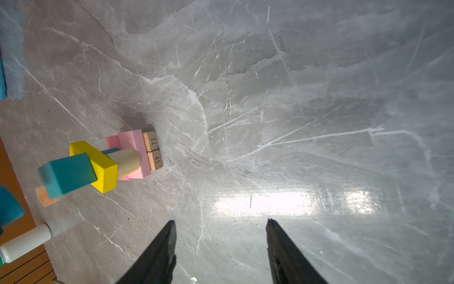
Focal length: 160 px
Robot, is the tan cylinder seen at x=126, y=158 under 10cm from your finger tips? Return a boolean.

false

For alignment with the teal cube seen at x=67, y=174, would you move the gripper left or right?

left

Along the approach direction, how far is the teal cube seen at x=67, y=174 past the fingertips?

5.8cm

